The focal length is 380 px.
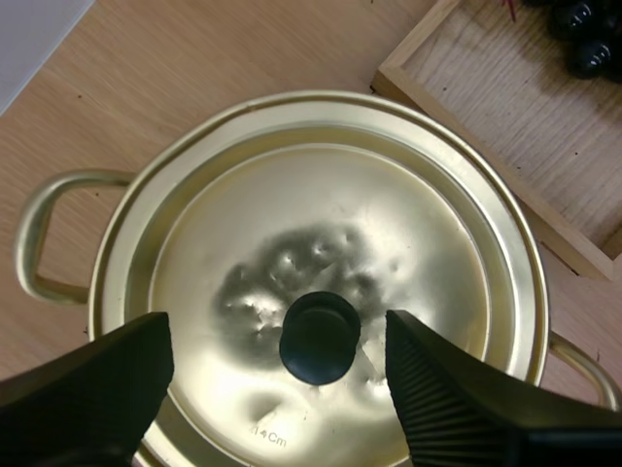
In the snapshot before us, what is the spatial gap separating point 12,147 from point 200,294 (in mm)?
162

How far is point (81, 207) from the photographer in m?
0.21

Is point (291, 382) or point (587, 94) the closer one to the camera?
point (291, 382)

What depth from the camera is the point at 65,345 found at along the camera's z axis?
0.713 feet

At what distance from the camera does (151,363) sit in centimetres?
10.4

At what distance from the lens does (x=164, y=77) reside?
0.690 feet

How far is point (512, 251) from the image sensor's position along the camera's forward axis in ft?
0.46

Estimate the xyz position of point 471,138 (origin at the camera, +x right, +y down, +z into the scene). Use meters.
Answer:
(0.079, -0.048, 0.193)

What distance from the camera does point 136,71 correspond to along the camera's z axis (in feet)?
0.69

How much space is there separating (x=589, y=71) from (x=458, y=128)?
0.07 m

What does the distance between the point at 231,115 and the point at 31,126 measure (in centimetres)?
15.2

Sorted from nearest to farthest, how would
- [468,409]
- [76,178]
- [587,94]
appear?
[468,409]
[76,178]
[587,94]

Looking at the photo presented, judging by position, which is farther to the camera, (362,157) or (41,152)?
(41,152)

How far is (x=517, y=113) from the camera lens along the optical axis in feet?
0.66

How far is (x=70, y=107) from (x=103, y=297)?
133mm

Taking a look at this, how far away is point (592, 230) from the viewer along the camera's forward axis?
0.666 feet

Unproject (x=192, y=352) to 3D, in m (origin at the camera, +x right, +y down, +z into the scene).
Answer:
(-0.048, 0.046, 0.146)

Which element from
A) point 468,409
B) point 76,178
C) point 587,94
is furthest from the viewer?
point 587,94

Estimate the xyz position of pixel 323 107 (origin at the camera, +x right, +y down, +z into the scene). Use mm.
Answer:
(2, -45, 136)

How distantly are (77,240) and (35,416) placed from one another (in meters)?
0.18

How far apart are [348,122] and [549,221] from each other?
0.12 m

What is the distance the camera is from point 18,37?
7.96 inches
